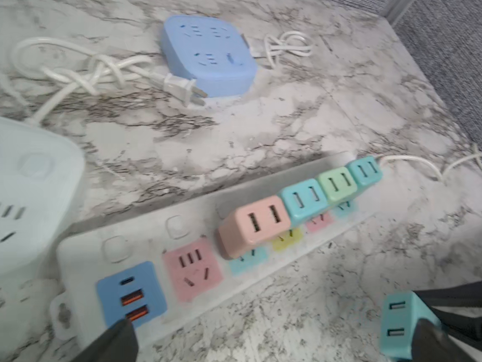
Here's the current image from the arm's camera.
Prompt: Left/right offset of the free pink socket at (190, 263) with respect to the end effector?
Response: 2.2 inches to the left

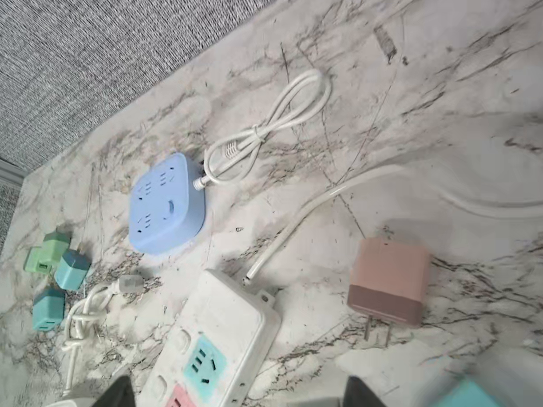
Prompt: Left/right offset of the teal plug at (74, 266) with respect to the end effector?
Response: 9.5 inches to the left

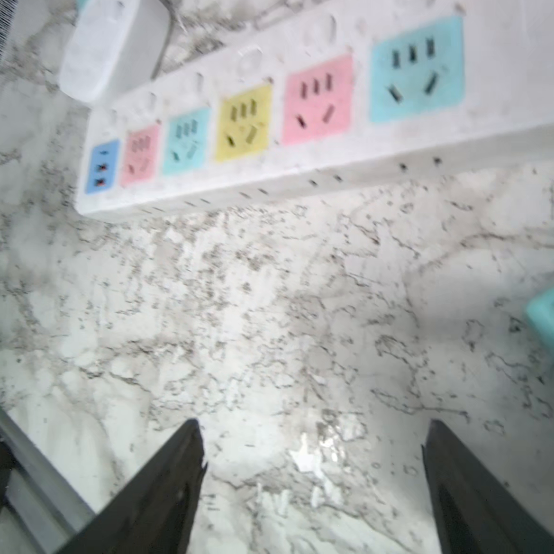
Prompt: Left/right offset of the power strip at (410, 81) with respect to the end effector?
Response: 1.4 inches to the right

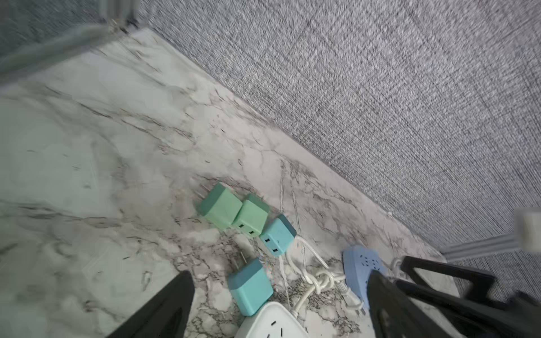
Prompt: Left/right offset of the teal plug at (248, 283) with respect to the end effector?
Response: 1.3 inches to the left

